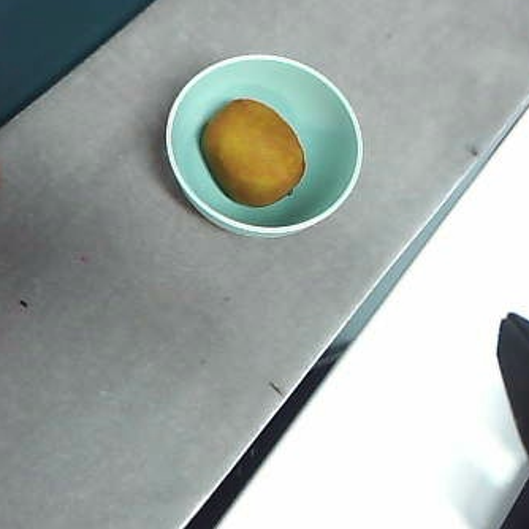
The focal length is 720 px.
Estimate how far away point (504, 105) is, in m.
0.532
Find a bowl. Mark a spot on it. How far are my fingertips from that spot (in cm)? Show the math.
Where the fingertips would meet: pixel (241, 336), depth ≈ 12.3 cm
Bowl: pixel (292, 87), depth ≈ 47.2 cm
Ahead = object depth - fingertip depth = 47.2 - 12.3 = 34.9 cm
Right of the fingertips ≈ 3.6 cm
Down from the fingertips ≈ -8.0 cm
Total distance = sqrt(ahead^2 + right^2 + down^2) = sqrt(34.9^2 + 3.6^2 + (-8.0)^2) = 36.0 cm
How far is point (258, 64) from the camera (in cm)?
46.1
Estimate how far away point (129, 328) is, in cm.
43.0
